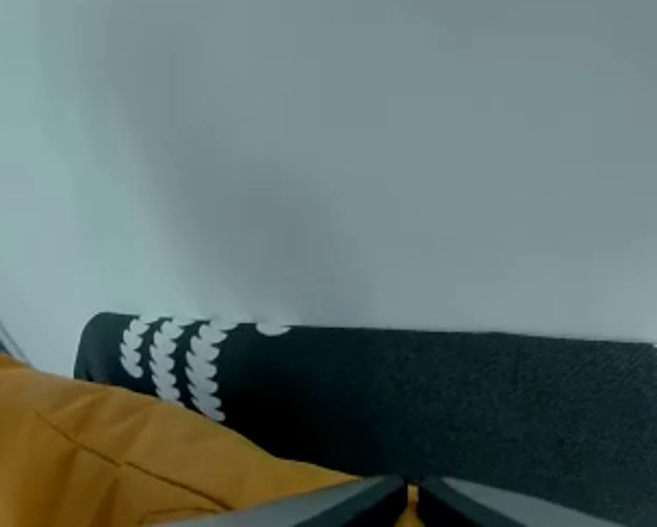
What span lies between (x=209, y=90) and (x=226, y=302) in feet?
0.678

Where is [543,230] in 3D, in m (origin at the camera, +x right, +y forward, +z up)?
(0.150, 0.203, 0.029)

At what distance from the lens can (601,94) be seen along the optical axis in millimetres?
151

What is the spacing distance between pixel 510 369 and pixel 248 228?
0.259m

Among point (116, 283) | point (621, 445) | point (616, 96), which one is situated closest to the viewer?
point (616, 96)

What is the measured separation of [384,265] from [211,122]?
0.184 m

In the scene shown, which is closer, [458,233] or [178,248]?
[458,233]

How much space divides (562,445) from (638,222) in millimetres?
193

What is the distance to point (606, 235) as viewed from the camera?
0.182 meters

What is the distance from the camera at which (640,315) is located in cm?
18.9

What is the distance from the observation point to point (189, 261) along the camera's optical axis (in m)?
0.354

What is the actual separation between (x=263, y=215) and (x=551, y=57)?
24.3 centimetres

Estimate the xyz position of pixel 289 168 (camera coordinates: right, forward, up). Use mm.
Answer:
(-31, 263, 74)

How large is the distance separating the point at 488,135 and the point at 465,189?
4.0 centimetres

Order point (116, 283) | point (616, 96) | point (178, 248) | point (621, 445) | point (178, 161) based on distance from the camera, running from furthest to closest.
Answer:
point (116, 283) > point (178, 248) > point (178, 161) > point (621, 445) > point (616, 96)

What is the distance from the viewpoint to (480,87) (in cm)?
18.4

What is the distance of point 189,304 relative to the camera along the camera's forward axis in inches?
15.30

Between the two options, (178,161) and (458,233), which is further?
(178,161)

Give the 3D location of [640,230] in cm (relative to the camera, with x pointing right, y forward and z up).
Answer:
(21.7, 16.9, 3.5)

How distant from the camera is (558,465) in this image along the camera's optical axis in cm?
19.8

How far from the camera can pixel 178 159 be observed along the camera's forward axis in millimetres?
300

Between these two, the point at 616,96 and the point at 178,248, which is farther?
the point at 178,248

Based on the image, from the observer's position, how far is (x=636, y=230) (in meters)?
0.170
